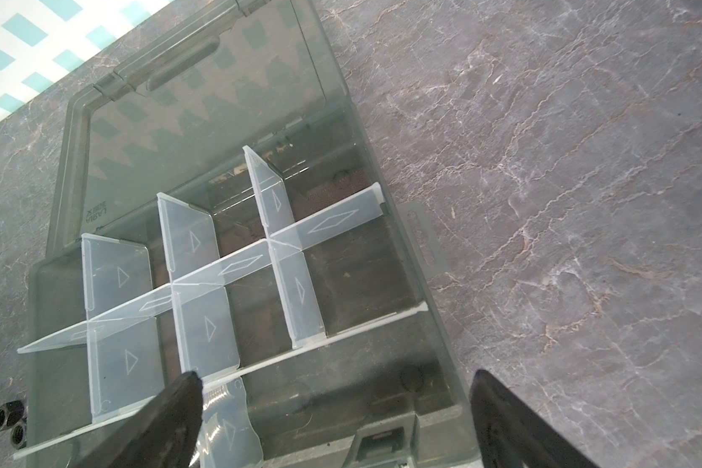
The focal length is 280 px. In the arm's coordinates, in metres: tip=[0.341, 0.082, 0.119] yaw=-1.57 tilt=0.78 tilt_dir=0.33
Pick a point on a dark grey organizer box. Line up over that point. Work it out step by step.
Dark grey organizer box: pixel (361, 406)
Where the gripper would land: (381, 351)
Error right in the image: about -0.015 m
Error up in the image: about -0.033 m
Image right, in the arm's axes = (cos(yaw), sin(yaw)) = (cos(-1.57), sin(-1.57)) = (0.001, -1.000)
Image up, in the arm's axes = (-sin(yaw), cos(yaw)) = (1.000, 0.001)
Move = error right * image right + error up * image up = -0.015 * (0.001, -1.000) + (-0.033) * (1.000, 0.001) = (-0.033, 0.015) m
New position = tip + move = (0.341, 0.082) + (-0.033, 0.015) = (0.308, 0.097) m
Length of the move = sqrt((-0.033)^2 + 0.015^2) = 0.036 m
Lined up to begin with (within 0.02 m)? 0.036 >= 0.02, so no
